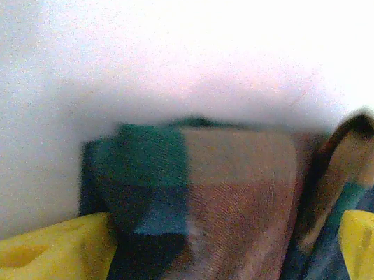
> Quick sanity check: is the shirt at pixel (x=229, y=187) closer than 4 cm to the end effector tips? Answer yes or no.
yes
